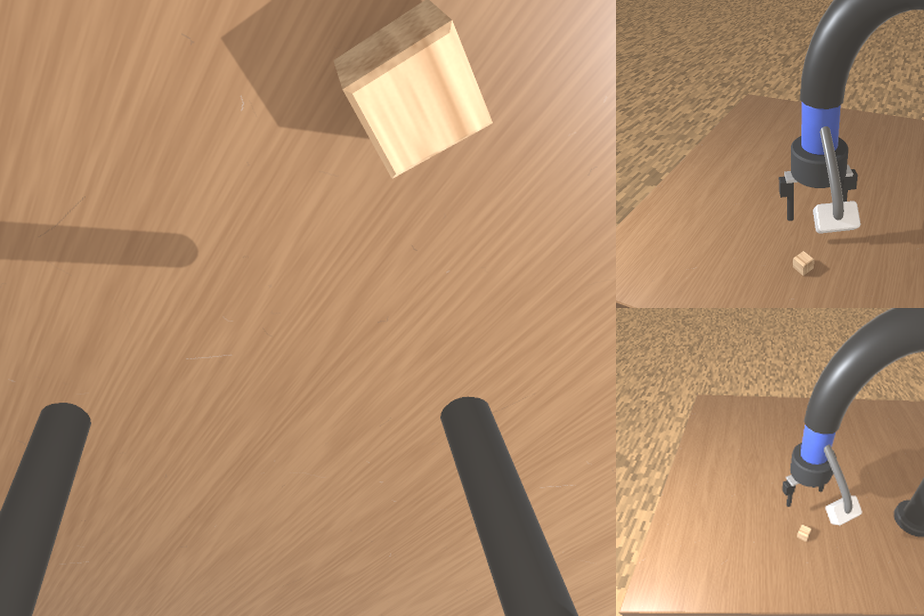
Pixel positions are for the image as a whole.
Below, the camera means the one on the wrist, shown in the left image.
Question: how much farther is the point at <454, 567> compared to the point at <184, 145>
Answer: 15.5 cm

Question: I'd like the distance from the camera to the block at <413, 88>.
Answer: 10.9 cm

Question: Give me the range from the camera to the point at <490, 208>.
Answer: 15.5 cm

Question: farther from camera: the point at <100, 515> or the point at <73, 247>?
Answer: the point at <100, 515>

